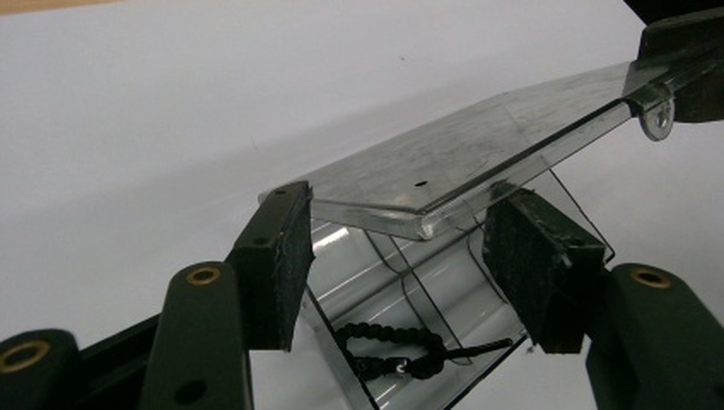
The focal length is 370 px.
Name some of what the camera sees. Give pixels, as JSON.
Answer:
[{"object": "raised clear lid", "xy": [477, 154]}, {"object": "black braided cord", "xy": [397, 351]}]

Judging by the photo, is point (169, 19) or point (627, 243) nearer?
point (169, 19)

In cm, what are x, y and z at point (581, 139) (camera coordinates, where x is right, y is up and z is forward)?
(6.0, 1.8, 10.0)

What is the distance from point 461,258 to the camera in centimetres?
24.7

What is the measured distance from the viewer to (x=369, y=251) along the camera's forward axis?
23.1cm

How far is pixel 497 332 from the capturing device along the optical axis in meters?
0.236

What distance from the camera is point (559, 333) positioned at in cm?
7.2

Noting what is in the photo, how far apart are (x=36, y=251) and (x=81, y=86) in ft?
0.344

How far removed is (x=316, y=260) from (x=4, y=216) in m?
0.159

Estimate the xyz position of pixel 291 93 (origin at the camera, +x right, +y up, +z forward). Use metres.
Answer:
(-0.051, 0.081, 0.267)

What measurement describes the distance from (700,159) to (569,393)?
0.997 ft

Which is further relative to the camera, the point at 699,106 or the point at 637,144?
the point at 637,144

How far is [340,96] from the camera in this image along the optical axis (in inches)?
10.95

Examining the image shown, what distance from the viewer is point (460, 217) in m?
0.081

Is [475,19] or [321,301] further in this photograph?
[475,19]

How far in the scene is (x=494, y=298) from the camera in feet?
0.798

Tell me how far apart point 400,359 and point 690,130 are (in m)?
0.410

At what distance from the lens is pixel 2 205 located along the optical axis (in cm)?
18.7
